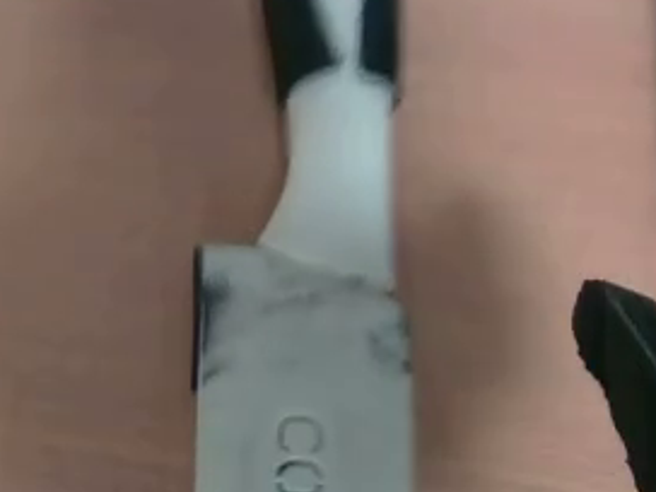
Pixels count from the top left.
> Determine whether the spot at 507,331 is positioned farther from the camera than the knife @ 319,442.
yes
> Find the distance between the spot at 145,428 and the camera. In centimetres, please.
18.2 cm
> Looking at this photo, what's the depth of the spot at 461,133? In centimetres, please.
22.6 cm
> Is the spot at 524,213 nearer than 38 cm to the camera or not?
yes
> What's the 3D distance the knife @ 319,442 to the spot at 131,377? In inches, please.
1.9 in
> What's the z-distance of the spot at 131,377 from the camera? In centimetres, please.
18.7 cm
